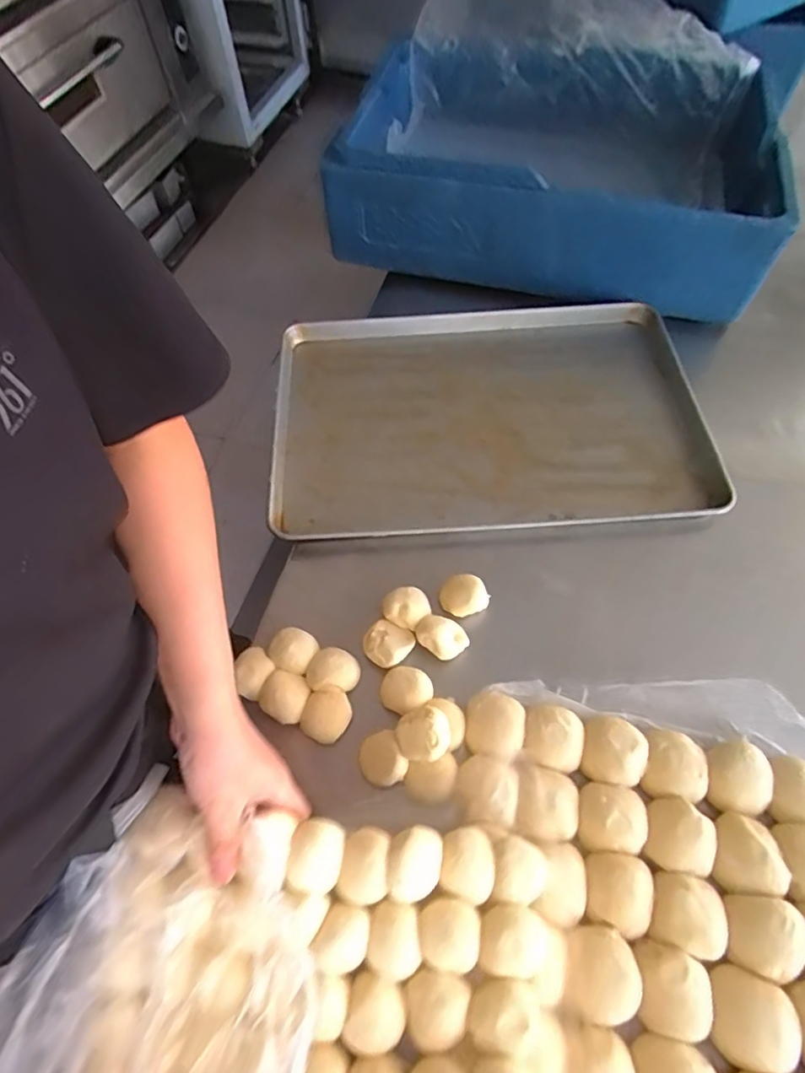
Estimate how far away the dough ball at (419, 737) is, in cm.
54.1
